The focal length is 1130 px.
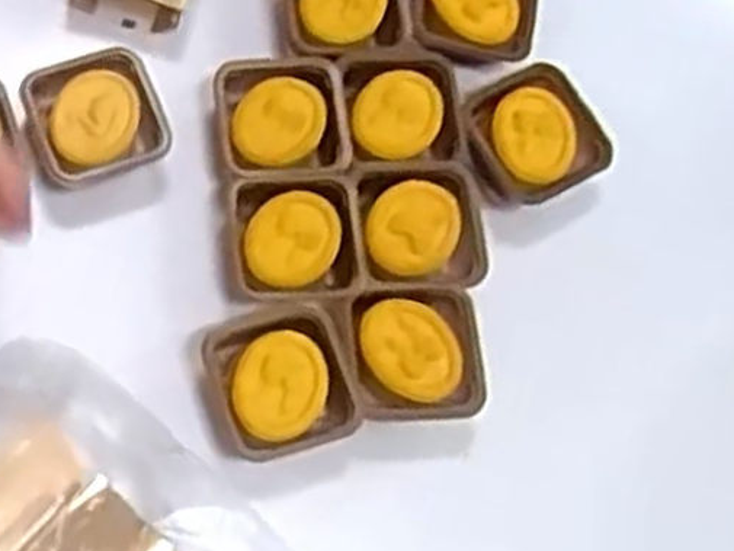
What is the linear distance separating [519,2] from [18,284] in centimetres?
30.6

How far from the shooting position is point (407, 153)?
0.595m

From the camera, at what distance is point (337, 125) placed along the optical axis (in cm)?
58.0

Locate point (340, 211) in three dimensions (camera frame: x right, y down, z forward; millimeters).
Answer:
(-14, -32, 569)

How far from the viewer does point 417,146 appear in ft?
1.954

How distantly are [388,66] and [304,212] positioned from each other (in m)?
0.097

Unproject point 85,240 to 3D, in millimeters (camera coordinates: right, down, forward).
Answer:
(-139, -17, 552)

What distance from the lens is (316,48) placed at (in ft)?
1.964

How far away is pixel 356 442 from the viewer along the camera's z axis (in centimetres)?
56.0

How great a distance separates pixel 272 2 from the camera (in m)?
0.620

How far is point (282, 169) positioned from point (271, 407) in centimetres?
11.8

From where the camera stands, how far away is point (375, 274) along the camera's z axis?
22.41 inches

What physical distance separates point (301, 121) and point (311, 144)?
1.3cm

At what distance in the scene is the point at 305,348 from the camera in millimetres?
545

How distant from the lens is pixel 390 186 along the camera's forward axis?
0.588 meters

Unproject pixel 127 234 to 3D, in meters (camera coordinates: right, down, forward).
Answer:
(-0.119, -0.020, 0.558)
